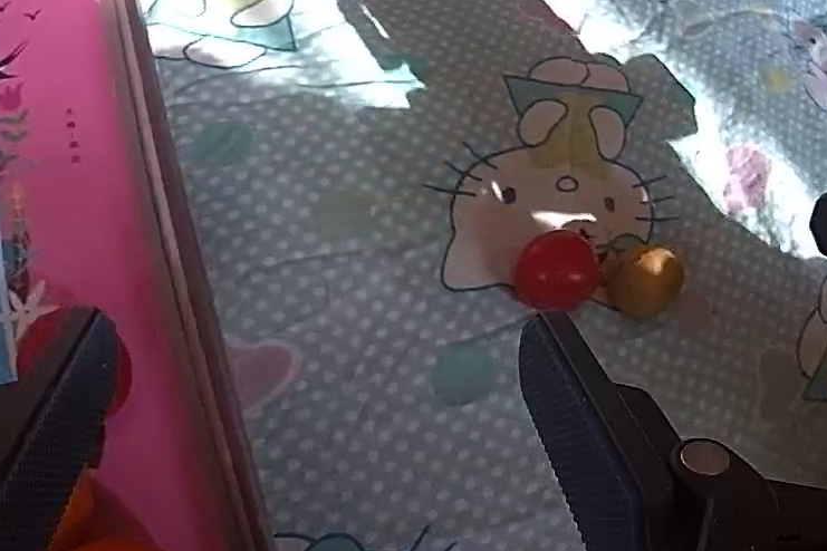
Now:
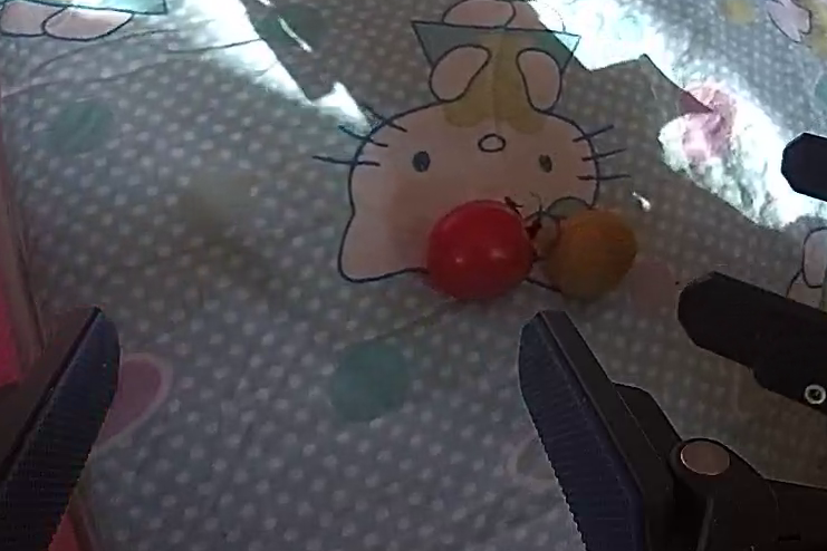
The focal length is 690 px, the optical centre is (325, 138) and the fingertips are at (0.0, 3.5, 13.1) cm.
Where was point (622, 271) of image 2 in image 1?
[669, 298]
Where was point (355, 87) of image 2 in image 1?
[456, 128]
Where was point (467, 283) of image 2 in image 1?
[546, 299]
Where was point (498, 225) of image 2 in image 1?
[574, 253]
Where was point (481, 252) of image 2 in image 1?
[560, 274]
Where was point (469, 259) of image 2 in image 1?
[549, 279]
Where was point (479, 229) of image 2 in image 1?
[558, 255]
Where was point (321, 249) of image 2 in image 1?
[428, 262]
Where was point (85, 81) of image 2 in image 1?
[225, 105]
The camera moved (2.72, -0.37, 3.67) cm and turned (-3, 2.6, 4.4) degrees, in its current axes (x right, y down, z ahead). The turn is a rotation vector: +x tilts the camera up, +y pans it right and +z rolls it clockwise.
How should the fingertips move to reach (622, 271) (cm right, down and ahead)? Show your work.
Same point in image 1: (669, 298)
Lens distortion: too large to triangulate
Depth by eye ≈ 18.2 cm
Right of the camera ≈ 8.5 cm
Down from the camera ≈ 3.8 cm
From the fingertips = (right, down, depth) − fingertips = (8.5, 3.8, 18.2) − (0.0, 3.5, 13.1) = (8.5, 0.3, 5.1) cm
Is that point where the fingertips would close? no
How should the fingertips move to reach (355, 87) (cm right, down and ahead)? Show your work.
Same point in image 1: (456, 128)
Lens distortion: small
With the camera's turn undone = (456, 128) rotated by (3, -2.6, -4.4) degrees = (422, 83)
Parallax in x = 422 − 355 = 67 px
Pixels from centre = 422 − 325 = 97 px
Depth = (focal length × move right − pixels from centre × move ahead) ÷ parallax = (690 × 2.72 − 97 × 3.67) ÷ 67 = (1876.8 − 355.99) ÷ 67 = 1520.81 ÷ 67 = 22.7 cm
Right of the camera = (x − centre x) × depth ÷ focal length = (355 − 325) × 22.7 ÷ 690 = 1.0 cm
Down from the camera = (y − centre y) × depth ÷ focal length = (87 − 138) × 22.7 ÷ 690 = -1.7 cm
From the fingertips = (right, down, depth) − fingertips = (1.0, -1.7, 22.7) − (0.0, 3.5, 13.1) = (1.0, -5.2, 9.6) cm
Is that point where the fingertips would close? no
